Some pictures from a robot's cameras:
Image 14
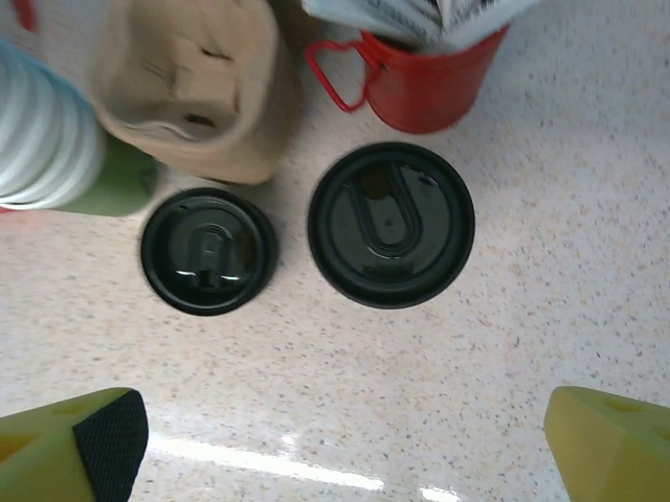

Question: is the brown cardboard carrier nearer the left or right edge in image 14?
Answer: left

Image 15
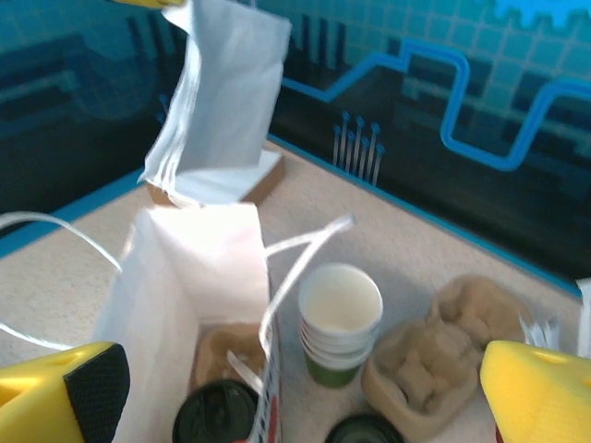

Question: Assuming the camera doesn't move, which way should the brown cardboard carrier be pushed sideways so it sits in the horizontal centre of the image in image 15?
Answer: left

